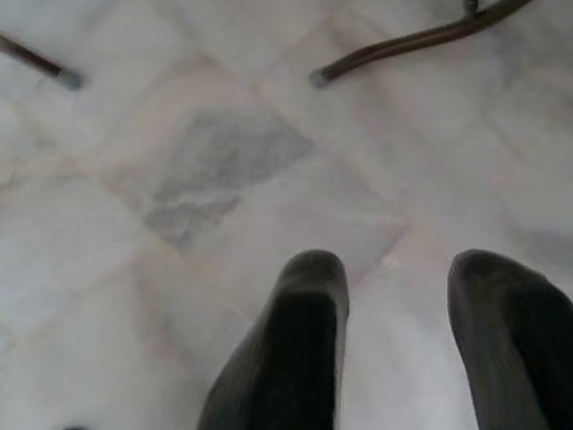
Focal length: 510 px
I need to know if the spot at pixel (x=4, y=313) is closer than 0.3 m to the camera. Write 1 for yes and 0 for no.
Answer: 0
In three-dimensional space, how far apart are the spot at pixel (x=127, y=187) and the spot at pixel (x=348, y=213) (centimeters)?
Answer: 32.8 cm.
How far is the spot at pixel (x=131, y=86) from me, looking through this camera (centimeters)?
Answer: 84.6 cm.
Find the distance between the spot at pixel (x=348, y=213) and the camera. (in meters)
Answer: 0.713 m.
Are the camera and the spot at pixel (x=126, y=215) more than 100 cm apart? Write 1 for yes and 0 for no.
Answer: 0
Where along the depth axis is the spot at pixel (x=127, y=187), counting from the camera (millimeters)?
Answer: 764 mm.
